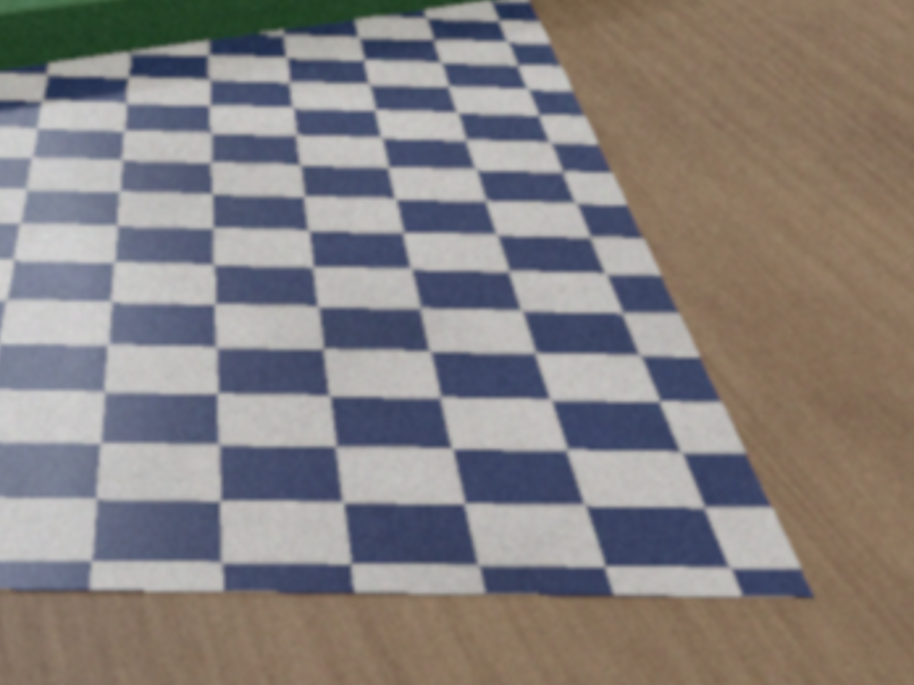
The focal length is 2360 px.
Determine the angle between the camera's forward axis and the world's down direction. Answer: about 66 deg
